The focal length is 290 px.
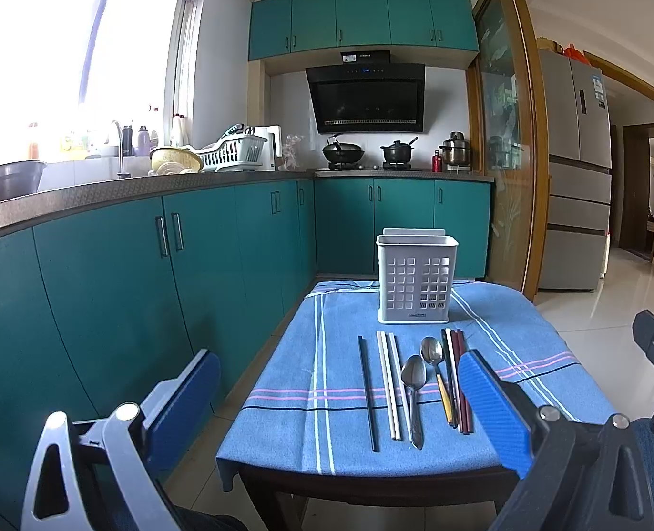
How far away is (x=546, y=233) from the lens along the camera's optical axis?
5.361 feet

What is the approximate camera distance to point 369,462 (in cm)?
25.1

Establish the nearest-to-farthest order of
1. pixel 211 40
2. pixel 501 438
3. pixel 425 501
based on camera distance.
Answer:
pixel 501 438, pixel 425 501, pixel 211 40

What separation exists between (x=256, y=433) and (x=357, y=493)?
0.441 feet

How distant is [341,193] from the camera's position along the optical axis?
6.643 feet

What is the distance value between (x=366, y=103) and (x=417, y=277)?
205.6 cm

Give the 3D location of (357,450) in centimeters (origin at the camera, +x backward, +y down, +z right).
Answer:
(-26.9, 19.8, 3.1)

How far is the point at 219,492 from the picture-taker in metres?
0.564

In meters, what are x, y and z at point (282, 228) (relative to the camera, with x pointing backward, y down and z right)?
(-1.491, -0.188, -0.227)

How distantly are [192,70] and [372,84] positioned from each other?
1.325 m

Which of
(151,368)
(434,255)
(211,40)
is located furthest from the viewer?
(211,40)

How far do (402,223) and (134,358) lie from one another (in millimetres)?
1827

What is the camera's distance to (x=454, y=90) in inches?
81.60

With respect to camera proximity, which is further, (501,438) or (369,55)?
(369,55)

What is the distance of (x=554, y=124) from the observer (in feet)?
4.588

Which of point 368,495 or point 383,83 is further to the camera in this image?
point 383,83

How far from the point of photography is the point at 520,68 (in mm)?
1091

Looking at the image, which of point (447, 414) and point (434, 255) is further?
point (434, 255)

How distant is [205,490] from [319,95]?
8.200 ft

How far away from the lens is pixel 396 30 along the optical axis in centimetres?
162.8

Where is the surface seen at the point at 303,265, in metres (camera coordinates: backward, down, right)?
(-1.892, 0.003, -0.149)

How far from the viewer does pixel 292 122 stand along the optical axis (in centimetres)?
239.6

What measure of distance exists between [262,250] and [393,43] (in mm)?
1801
